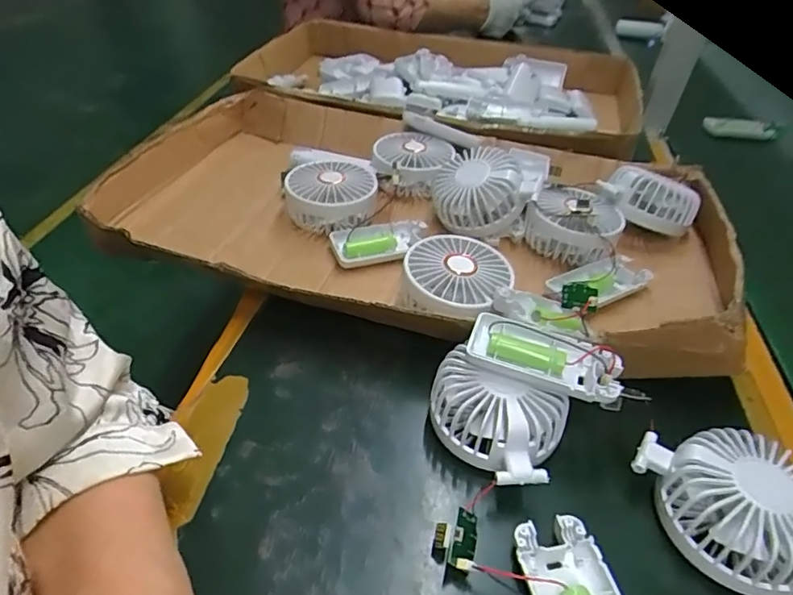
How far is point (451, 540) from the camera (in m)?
0.288
